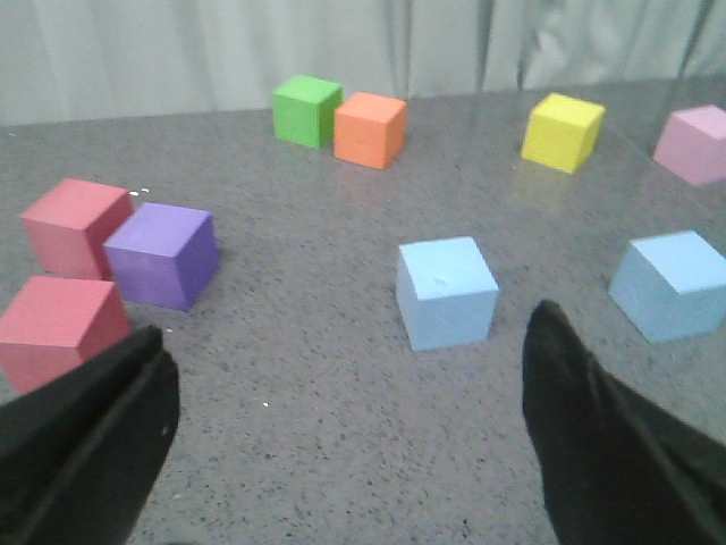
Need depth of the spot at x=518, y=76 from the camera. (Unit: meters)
About 0.802 m.
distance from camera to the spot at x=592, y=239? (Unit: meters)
About 0.535 m.
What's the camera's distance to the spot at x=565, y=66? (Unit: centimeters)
About 79.3 cm.
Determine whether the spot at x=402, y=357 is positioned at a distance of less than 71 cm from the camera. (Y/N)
Y.
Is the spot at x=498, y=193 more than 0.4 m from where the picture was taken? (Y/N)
Y.
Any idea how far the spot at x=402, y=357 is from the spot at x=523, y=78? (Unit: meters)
About 0.538 m.
